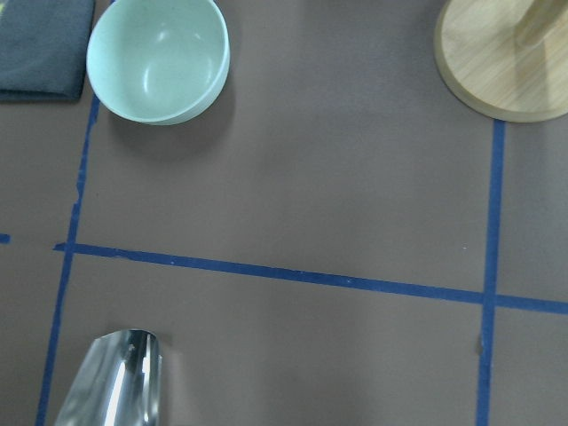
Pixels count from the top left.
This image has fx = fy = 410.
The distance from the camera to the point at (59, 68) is 433 mm.
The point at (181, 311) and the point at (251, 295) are 71 mm apart.
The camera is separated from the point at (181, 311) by 392 mm.
